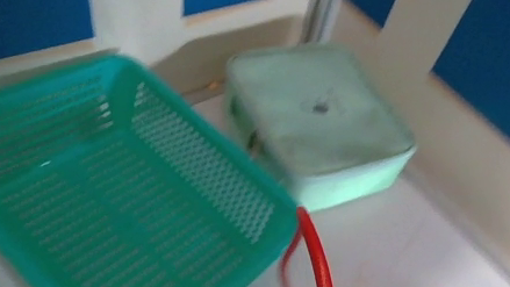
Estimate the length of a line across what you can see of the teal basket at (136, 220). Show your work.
True size ≈ 26.3 cm
Opposite edges: (19, 271), (194, 112)
Apparent size = √((194 − 19)² + (271 − 112)²) = 236 px
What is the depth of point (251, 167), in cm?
54.8
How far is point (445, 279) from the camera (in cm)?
66.9
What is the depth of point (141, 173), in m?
0.619
